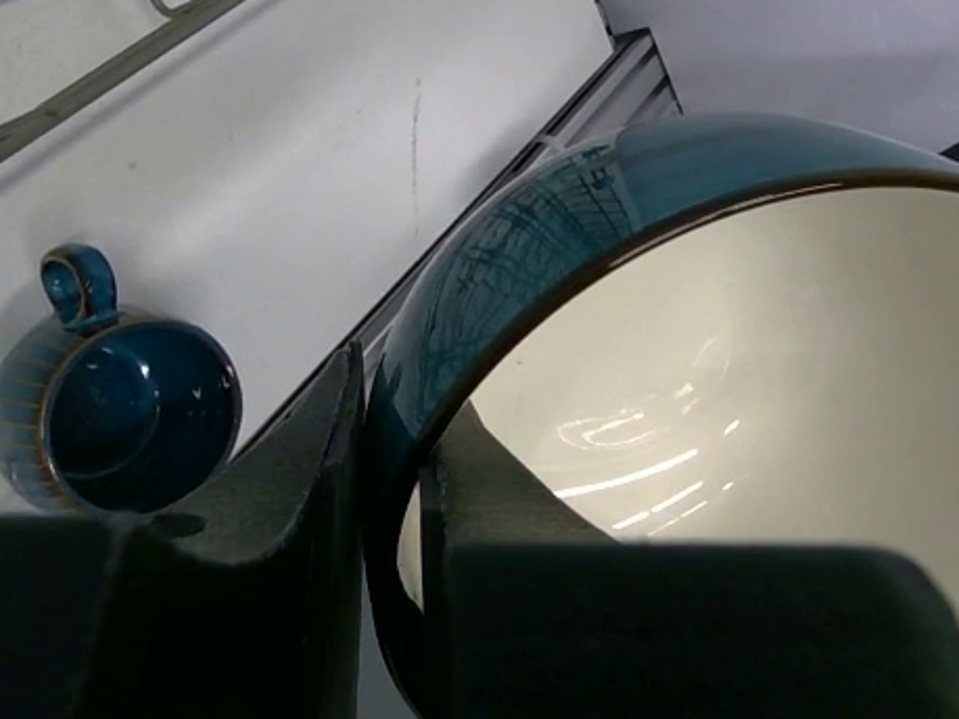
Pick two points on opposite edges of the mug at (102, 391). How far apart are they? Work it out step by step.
Real size ≈ 9.1 cm
Endpoints: (9, 354), (232, 444)
Size in the image = √((232 - 9)² + (444 - 354)²) = 240 px
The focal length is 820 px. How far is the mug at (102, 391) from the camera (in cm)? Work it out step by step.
Depth = focal length × real size / size in the image = 820 × 9.1 / 240 = 31.1 cm
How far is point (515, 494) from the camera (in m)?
0.09
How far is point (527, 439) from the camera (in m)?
0.16
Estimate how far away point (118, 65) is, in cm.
32.9
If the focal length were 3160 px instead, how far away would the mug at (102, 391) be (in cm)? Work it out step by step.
Depth = focal length × real size / size in the image = 3160 × 9.1 / 240 = 119.8 cm
